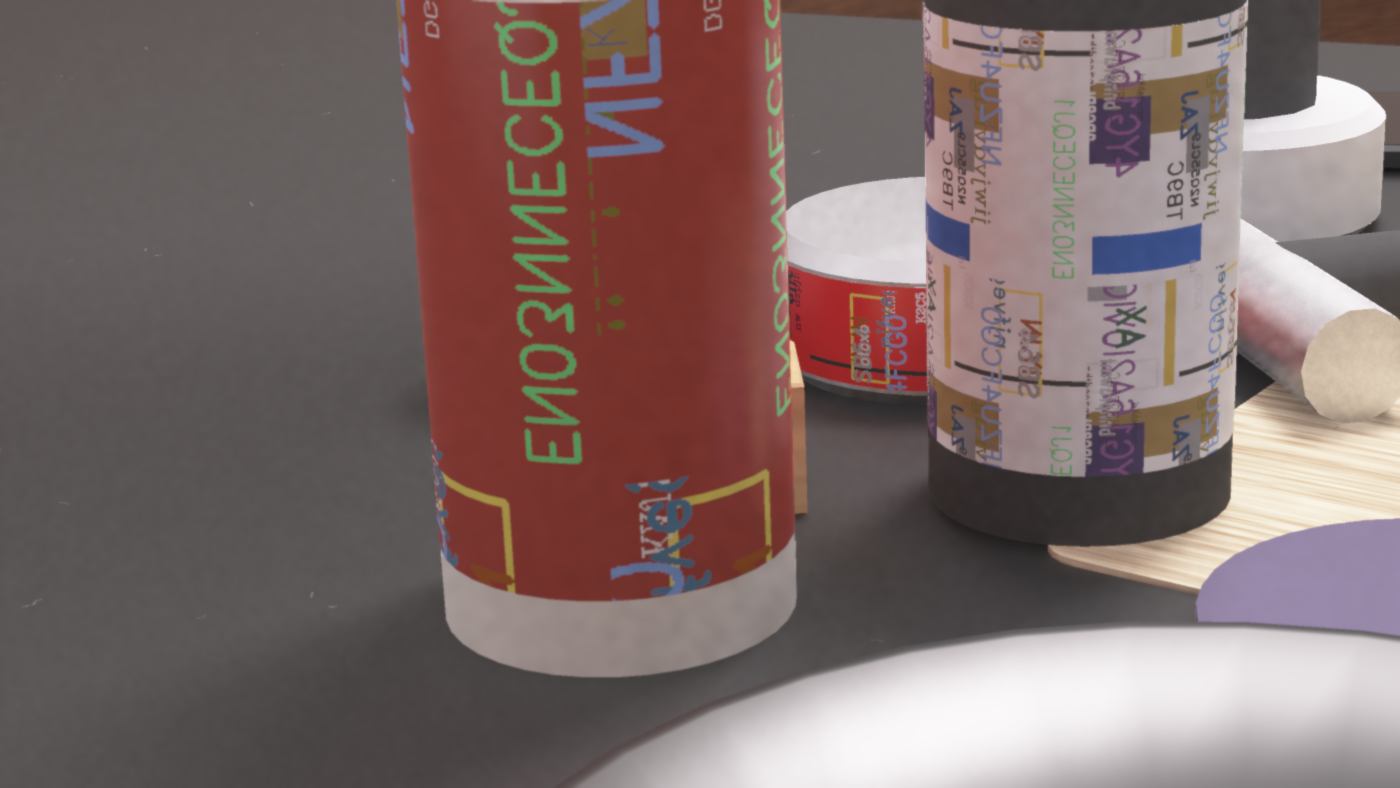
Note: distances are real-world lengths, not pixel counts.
The straight-line distance between the spot at <624, 582> and the spot at <746, 353> is 1.8in.
Looking at the spot at <1301, 33> and the spot at <969, 78>, the one further back is the spot at <1301, 33>.
From where the picture was taken, the spot at <746, 353> is about 17.6in away.
The distance from the camera to the spot at <526, 188> is 16.8in.
The spot at <624, 582> has a depth from the camera of 17.7in.
